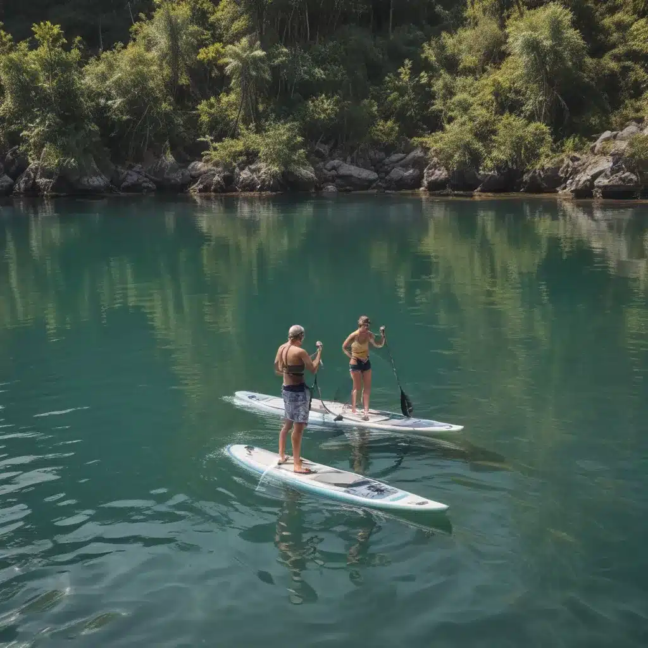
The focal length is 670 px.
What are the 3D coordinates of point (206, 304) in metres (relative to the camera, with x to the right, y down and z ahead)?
(-3.83, -0.65, 21.92)

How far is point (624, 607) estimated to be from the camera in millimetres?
7023

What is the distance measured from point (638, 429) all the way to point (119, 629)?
9.17m

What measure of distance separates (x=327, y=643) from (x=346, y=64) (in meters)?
71.8

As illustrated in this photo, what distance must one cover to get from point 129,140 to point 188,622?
68.8 m

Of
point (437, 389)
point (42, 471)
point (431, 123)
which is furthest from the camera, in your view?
point (431, 123)

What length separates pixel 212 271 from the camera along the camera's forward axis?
90.4ft

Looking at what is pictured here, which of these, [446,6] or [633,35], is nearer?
[633,35]

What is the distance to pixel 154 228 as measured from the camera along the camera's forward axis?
133ft

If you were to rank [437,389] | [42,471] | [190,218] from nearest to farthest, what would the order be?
[42,471], [437,389], [190,218]

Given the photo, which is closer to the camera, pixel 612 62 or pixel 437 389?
pixel 437 389

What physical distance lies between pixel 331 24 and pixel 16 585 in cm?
7777

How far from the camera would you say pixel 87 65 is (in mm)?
68250

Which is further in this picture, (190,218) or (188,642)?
(190,218)

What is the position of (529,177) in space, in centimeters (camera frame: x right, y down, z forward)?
(1821, -1299, 5953)

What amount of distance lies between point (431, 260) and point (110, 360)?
1696cm

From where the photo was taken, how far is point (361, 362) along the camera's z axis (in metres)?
12.7

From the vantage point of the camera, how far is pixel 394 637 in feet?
21.9

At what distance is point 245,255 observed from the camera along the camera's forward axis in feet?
103

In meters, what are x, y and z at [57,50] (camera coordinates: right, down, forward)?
(-25.02, -25.73, 63.12)

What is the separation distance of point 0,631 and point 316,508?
4.11 meters

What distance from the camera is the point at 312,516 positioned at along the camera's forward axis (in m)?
9.13

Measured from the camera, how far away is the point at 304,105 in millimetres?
68500
